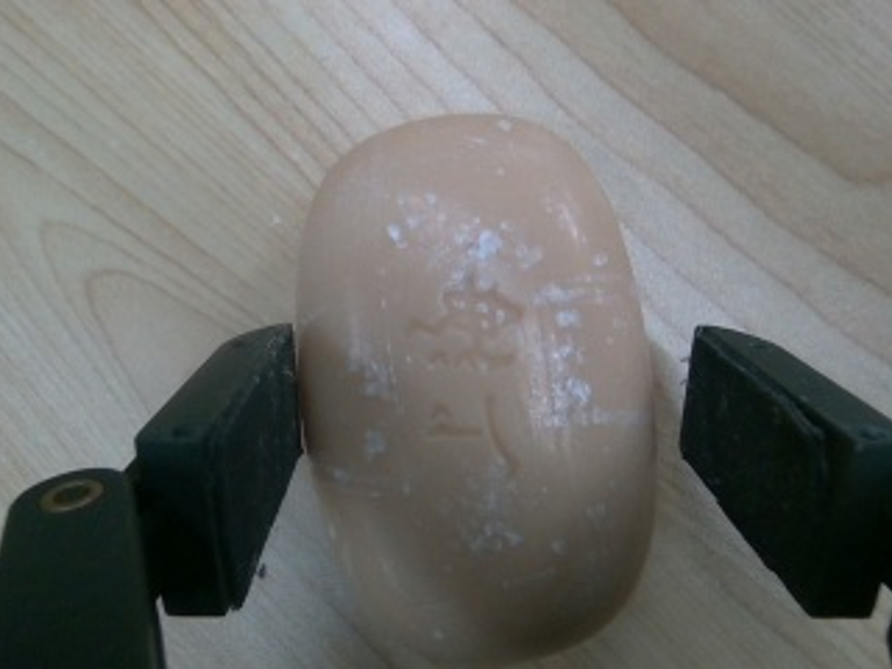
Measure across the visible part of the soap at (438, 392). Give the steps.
Physical span ≈ 5.3 cm
Opposite edges: (301, 408), (650, 369)
Apparent span = √((650 - 301)² + (408 - 369)²) = 351 px
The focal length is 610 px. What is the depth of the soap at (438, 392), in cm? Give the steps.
Distance = focal length · physical span / apparent span = 610 · 5.3 / 351 = 9.2 cm
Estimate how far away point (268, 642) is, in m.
0.117
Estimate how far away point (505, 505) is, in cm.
8.9
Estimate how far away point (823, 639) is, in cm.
10.9
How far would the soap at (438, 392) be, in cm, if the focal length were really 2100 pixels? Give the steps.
Distance = focal length · physical span / apparent span = 2100 · 5.3 / 351 = 31.7 cm
